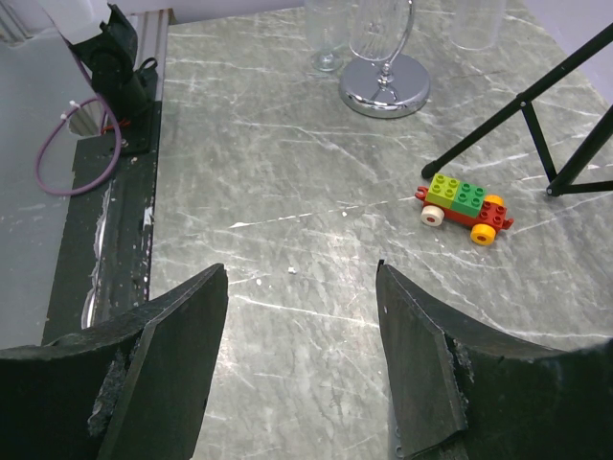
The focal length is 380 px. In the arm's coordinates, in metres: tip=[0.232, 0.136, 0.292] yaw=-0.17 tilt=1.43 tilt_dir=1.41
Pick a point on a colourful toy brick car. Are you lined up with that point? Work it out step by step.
Colourful toy brick car: pixel (452, 198)
Going straight down, the gripper lands at: (316, 389)
Error right in the image ≈ 0.161 m
Error up in the image ≈ 0.203 m
Image right, in the arm's axes = (cos(yaw), sin(yaw)) = (cos(-0.17), sin(-0.17)) = (0.986, -0.169)
Image up, in the arm's axes = (-sin(yaw), cos(yaw)) = (0.169, 0.986)
Move = error right * image right + error up * image up = 0.161 * (0.986, -0.169) + 0.203 * (0.169, 0.986) = (0.193, 0.173) m
Target = tip + move = (0.232, 0.136) + (0.193, 0.173) = (0.425, 0.309) m
Length of the move = sqrt(0.193^2 + 0.173^2) = 0.259 m
Lined up (within 0.02 m)? 0.259 >= 0.02, so no
